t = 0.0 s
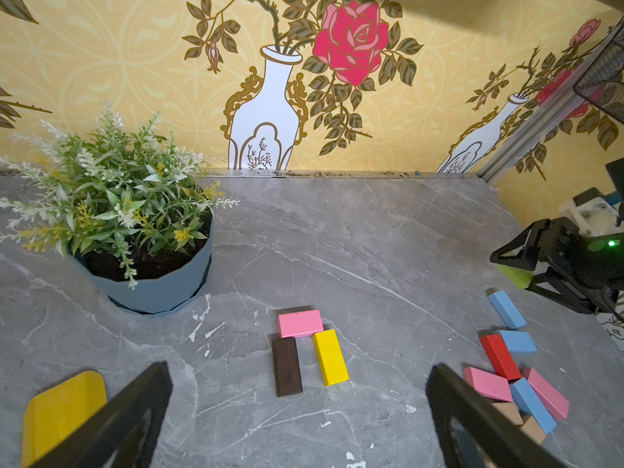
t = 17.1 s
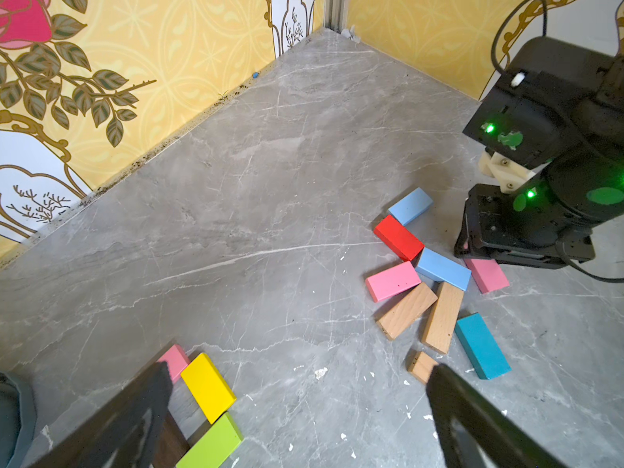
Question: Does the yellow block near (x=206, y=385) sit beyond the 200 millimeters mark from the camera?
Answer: yes

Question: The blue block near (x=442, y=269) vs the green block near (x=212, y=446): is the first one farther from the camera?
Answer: yes

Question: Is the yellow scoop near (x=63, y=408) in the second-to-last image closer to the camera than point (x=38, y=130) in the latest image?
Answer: yes

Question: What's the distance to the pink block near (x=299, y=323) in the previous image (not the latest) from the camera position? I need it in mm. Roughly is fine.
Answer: 364 millimeters

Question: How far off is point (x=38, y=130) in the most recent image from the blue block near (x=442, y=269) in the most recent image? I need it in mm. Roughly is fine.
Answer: 544 millimeters

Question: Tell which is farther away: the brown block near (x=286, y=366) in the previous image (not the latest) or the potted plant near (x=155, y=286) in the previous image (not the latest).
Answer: the brown block

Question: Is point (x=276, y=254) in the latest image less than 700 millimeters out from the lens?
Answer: yes

